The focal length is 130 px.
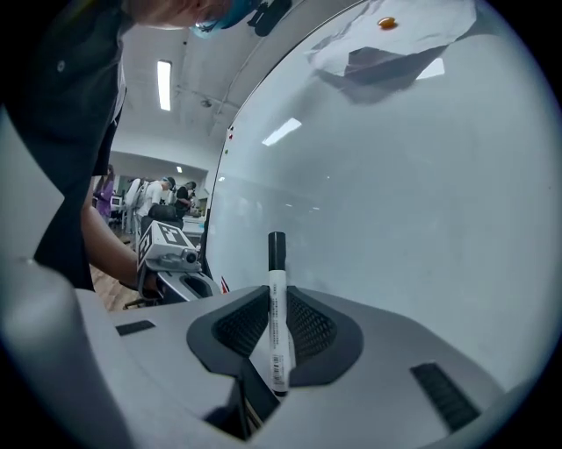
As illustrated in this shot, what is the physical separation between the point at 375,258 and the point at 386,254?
11 mm

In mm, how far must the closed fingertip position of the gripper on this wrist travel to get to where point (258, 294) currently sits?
17

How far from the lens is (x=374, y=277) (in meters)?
0.10

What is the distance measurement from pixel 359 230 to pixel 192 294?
22.2 cm

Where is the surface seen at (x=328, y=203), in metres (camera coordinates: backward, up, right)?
(-0.149, 0.024, 0.054)

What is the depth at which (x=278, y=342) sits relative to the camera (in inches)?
3.51

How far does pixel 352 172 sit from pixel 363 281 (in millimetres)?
112

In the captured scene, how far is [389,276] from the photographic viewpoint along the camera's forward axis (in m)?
0.09

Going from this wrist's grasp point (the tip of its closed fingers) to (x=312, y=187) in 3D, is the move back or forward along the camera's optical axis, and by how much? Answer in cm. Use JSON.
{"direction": "forward", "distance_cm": 6.3}

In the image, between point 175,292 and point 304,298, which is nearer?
point 304,298

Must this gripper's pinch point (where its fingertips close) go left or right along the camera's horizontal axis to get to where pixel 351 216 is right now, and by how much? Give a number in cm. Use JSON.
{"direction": "right", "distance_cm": 7.7}

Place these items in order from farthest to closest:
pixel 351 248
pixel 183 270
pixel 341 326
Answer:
1. pixel 183 270
2. pixel 351 248
3. pixel 341 326

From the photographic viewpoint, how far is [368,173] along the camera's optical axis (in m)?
0.11

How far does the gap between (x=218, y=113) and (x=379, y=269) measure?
9.712 ft

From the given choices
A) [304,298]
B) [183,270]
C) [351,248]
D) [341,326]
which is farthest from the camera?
[183,270]

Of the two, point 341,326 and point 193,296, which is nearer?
point 341,326

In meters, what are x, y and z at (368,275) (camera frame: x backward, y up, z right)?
(-0.109, -0.050, 0.081)

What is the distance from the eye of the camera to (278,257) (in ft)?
0.38

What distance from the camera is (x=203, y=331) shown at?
0.148 feet

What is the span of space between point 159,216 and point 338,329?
186.1cm

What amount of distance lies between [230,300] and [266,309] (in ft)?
0.12

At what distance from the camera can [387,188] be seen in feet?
0.32

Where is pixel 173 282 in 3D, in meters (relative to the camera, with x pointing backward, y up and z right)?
(-0.147, -0.085, -0.155)

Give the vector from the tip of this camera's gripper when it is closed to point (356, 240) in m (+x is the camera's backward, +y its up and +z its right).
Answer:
(-0.014, 0.036, 0.080)

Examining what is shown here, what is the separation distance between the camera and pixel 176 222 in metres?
1.39

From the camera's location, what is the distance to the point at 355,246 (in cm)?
12.2

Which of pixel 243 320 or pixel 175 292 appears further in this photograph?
pixel 175 292
